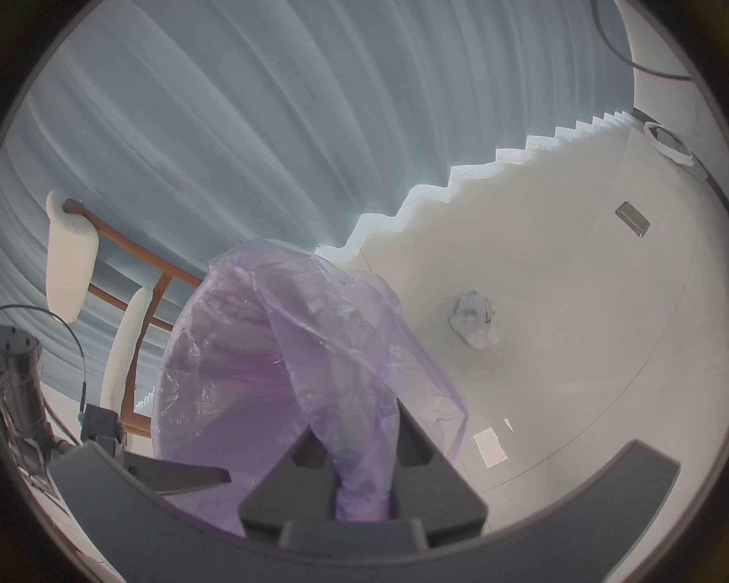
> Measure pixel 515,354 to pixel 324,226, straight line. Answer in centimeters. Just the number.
58.4
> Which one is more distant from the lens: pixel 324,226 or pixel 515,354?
pixel 324,226
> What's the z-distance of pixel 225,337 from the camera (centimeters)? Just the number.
16.1
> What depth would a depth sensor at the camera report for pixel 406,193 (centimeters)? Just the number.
62.6
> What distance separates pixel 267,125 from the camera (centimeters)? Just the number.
32.5
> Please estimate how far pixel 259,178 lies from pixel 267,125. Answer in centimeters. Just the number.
15.4
